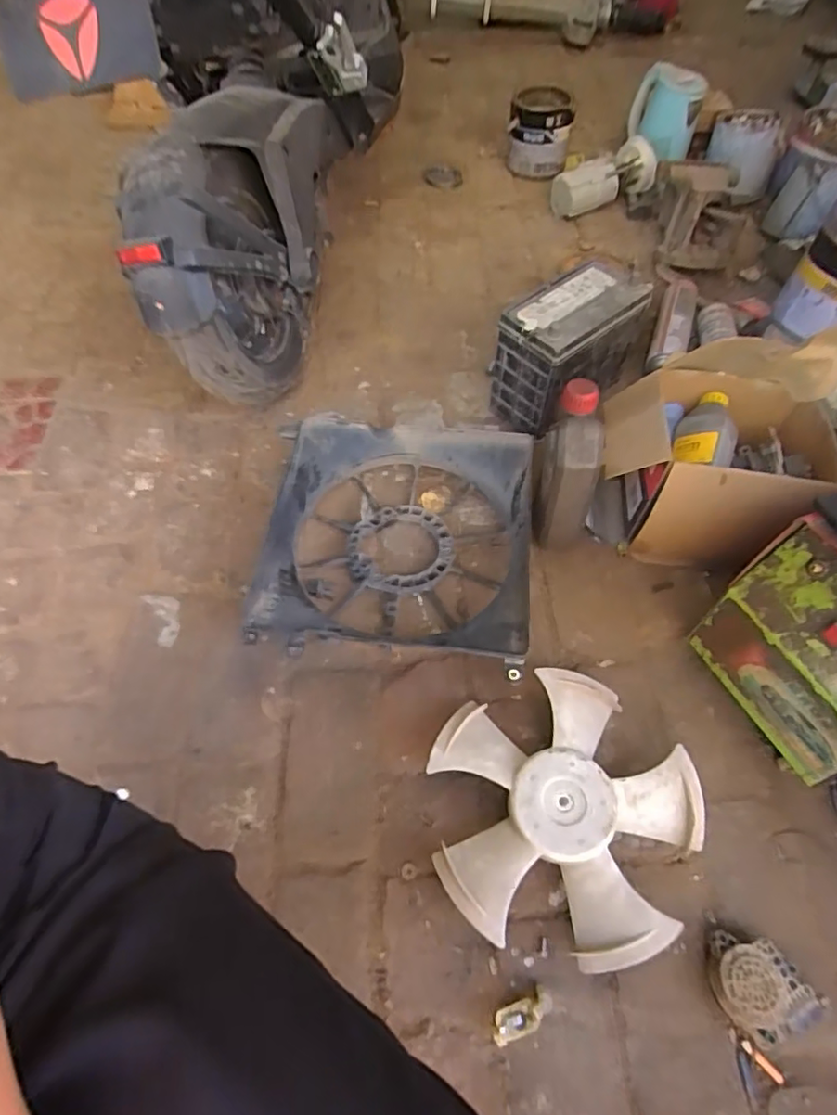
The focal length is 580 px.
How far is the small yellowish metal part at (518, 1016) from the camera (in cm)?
58.3
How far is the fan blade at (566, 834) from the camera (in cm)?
66.8
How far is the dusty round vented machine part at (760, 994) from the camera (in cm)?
58.1
